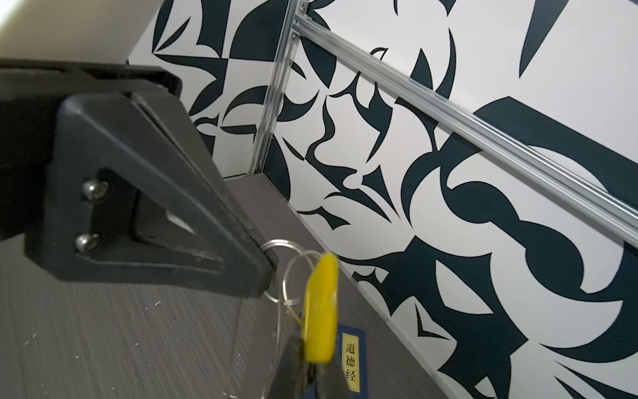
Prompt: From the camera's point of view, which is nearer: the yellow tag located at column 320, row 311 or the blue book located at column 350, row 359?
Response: yellow tag

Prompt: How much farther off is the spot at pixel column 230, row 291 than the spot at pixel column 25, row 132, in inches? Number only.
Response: 1

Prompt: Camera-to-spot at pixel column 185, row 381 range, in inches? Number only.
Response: 19

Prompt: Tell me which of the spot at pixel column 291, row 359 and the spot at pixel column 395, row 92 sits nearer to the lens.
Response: spot at pixel column 291, row 359

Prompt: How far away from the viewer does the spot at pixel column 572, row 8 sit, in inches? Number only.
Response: 15

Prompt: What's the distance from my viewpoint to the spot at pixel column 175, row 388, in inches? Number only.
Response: 18

